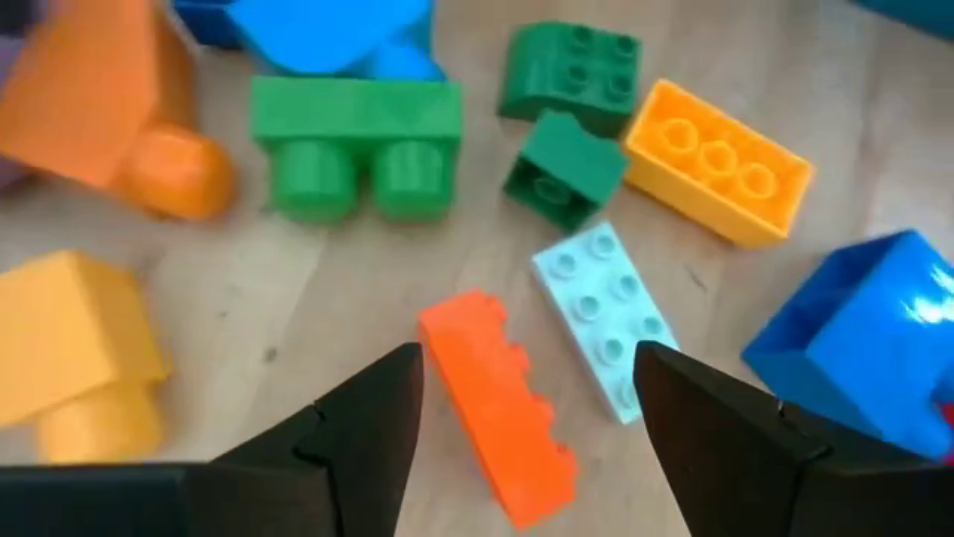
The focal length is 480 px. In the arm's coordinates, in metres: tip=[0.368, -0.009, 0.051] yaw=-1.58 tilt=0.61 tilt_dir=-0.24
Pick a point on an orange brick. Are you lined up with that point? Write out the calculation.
Orange brick: at (495, 403)
Where the gripper would land if lowered straight down: (499, 365)
Gap right in the image: about -0.001 m
Gap up in the image: about -0.011 m
Image right, in the arm's axes = (cos(yaw), sin(yaw)) = (cos(-1.58), sin(-1.58)) = (-0.009, -1.000)
Image up, in the arm's axes = (-sin(yaw), cos(yaw)) = (1.000, -0.009)
Move = gap right * image right + gap up * image up = -0.001 * (-0.009, -1.000) + (-0.011) * (1.000, -0.009) = (-0.011, 0.001) m
New position = tip + move = (0.368, -0.009) + (-0.011, 0.001) = (0.357, -0.008) m
Distance to move = sqrt((-0.011)^2 + 0.001^2) = 0.011 m
Lined up (within 0.02 m)? 0.011 < 0.02, so yes
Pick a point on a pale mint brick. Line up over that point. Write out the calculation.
Pale mint brick: at (611, 315)
Where the gripper would land if lowered straight down: (499, 365)
Gap right in the image: about 0.043 m
Gap up in the image: about 0.018 m
Image right, in the arm's axes = (cos(yaw), sin(yaw)) = (cos(-1.58), sin(-1.58)) = (-0.009, -1.000)
Image up, in the arm's axes = (-sin(yaw), cos(yaw)) = (1.000, -0.009)
Move = gap right * image right + gap up * image up = 0.043 * (-0.009, -1.000) + 0.018 * (1.000, -0.009) = (0.018, -0.043) m
New position = tip + move = (0.368, -0.009) + (0.018, -0.043) = (0.386, -0.052) m
Distance to move = sqrt(0.018^2 + (-0.043)^2) = 0.047 m
Already lined up (within 0.02 m)? 0.047 >= 0.02, so no
